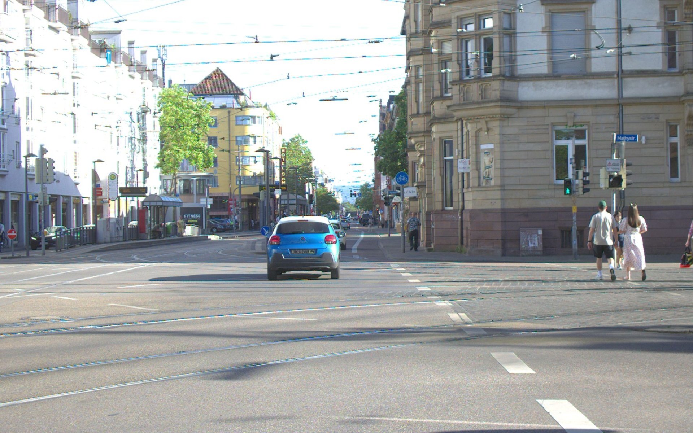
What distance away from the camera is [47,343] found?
15021mm

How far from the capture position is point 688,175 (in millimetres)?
48877

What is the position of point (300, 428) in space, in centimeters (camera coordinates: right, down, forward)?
(-32, 155, 893)

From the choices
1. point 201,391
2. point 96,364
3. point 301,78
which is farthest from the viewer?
point 301,78

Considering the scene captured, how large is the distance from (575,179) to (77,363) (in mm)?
38863

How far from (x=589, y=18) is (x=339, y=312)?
89.8 ft

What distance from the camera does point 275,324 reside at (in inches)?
680

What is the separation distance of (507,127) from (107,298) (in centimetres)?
2336

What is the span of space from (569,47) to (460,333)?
30.0 m

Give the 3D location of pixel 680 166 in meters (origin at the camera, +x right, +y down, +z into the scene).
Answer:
(11.83, -1.58, 43.50)

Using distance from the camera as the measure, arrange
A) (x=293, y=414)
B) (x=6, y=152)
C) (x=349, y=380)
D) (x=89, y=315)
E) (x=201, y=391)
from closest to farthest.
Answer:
(x=293, y=414), (x=201, y=391), (x=349, y=380), (x=89, y=315), (x=6, y=152)

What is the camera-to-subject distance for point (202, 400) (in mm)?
10219

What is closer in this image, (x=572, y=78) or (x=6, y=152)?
(x=572, y=78)

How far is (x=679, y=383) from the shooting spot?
11.5 meters

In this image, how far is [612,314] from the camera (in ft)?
61.2

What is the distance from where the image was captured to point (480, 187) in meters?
48.5

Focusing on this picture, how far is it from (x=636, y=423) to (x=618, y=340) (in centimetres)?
546

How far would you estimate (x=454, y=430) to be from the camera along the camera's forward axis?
8.90 meters

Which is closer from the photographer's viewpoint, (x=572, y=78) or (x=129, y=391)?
(x=129, y=391)

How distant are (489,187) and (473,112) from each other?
2.77 meters

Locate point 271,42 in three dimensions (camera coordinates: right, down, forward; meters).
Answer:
(-1.49, -3.44, 25.19)

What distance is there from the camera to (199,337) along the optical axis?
1544 cm

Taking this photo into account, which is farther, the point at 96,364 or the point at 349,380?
the point at 96,364
